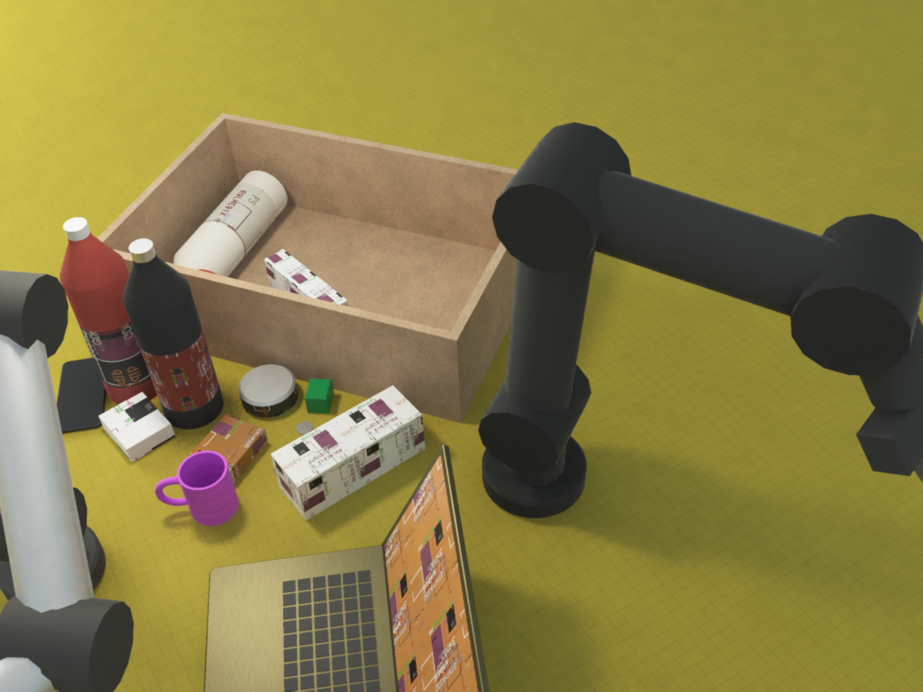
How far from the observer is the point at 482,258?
1.726 metres

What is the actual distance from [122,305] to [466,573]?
652 mm

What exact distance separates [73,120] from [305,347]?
0.967 metres

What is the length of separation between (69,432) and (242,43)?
1167 mm

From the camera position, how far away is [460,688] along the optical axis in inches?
39.75

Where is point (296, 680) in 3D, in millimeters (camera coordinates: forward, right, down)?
(1177, -194, 392)

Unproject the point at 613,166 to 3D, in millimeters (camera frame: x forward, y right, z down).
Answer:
(1024, 155, -183)

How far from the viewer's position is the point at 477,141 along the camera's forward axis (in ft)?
6.513

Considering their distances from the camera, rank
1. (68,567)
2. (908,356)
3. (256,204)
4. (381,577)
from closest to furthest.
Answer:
(908,356) → (68,567) → (381,577) → (256,204)

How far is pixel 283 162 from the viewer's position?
1.782m

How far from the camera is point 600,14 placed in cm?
234.2

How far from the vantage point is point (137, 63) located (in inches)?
88.70

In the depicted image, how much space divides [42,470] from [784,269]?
30.91 inches

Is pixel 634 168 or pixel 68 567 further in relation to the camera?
pixel 634 168

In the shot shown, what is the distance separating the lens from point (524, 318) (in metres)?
1.133

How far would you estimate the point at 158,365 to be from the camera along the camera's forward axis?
1.383 metres

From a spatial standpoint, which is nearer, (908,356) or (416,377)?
(908,356)
